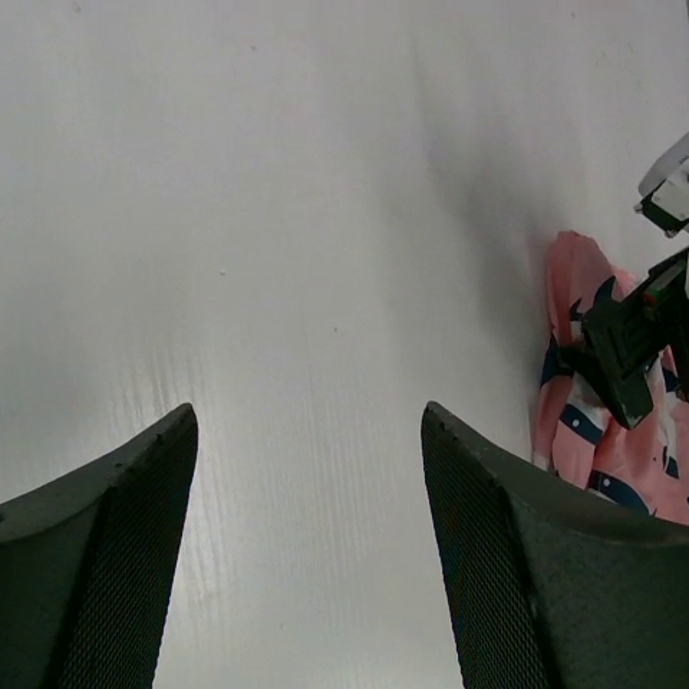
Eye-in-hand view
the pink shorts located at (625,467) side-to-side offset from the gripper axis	right: 23.8 cm
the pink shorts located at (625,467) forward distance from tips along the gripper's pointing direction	11.3 cm
